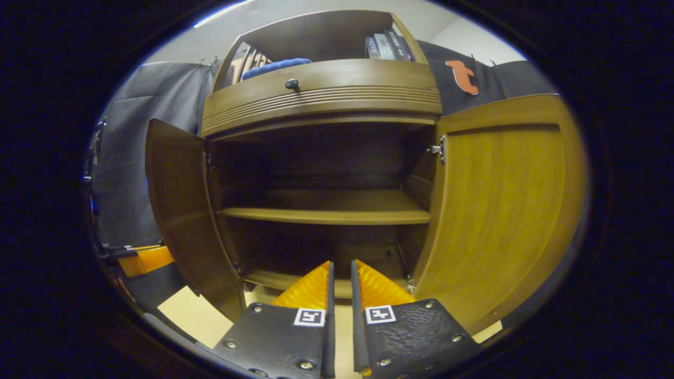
Input: Is the round knob at column 291, row 83 out past 53 cm from the camera?
Output: no
Input: Depth of the bare shelf at column 326, row 210 from the viewer?
Output: 35.4 cm
Input: Tell me how far into the scene the brown wooden shoe cabinet at column 320, row 99 sits, measured from the camera.
Output: 23.7 cm
Input: Check: point column 385, row 180 nearer than 100 cm to camera?
Output: yes
Input: Find the distance between point column 324, row 194 and the camera.
Output: 48.2 cm
